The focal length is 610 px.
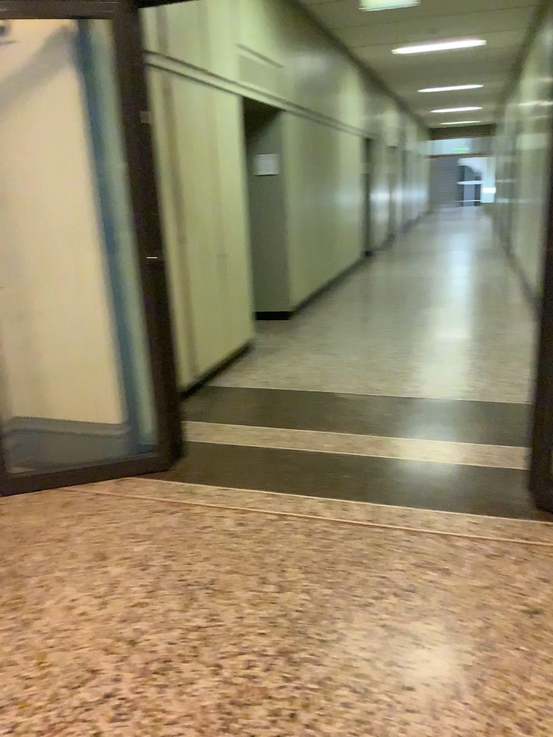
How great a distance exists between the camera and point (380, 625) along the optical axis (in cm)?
208

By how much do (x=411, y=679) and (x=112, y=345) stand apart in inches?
86.8

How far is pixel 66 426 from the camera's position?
3.47 metres

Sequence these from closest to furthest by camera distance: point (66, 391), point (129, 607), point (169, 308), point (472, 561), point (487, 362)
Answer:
1. point (129, 607)
2. point (472, 561)
3. point (66, 391)
4. point (169, 308)
5. point (487, 362)

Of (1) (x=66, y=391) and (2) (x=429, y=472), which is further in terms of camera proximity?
(1) (x=66, y=391)

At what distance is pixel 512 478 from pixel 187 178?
9.74 ft

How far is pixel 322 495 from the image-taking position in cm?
296

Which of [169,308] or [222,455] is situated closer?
[222,455]

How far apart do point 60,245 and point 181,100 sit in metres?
1.72

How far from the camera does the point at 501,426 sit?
3631mm

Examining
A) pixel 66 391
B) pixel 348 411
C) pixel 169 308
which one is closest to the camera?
pixel 66 391

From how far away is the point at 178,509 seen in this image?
290cm

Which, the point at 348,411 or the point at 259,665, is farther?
the point at 348,411

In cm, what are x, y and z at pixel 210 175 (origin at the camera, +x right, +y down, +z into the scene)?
(-51, -144, 478)

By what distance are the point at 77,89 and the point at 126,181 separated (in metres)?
0.49

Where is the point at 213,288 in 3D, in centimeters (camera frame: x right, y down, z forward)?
(-50, -59, 497)

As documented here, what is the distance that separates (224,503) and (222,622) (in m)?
0.84

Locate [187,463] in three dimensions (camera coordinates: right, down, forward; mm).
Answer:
(-487, 571, 3389)

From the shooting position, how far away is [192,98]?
4.42m

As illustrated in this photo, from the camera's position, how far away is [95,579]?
239cm

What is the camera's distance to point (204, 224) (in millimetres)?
4738

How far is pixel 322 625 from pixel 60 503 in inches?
60.2

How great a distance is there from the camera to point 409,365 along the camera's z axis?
484cm
